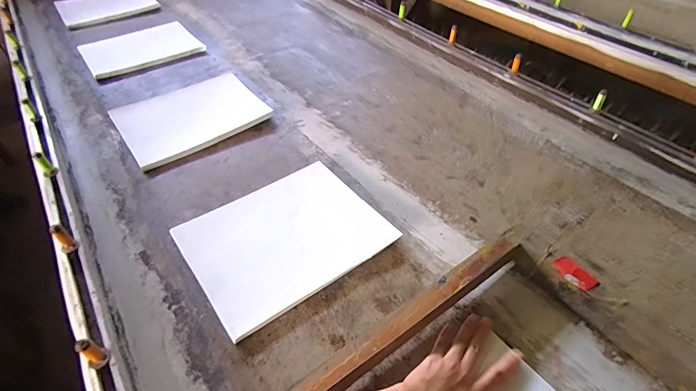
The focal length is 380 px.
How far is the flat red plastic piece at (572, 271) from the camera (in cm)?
47.7
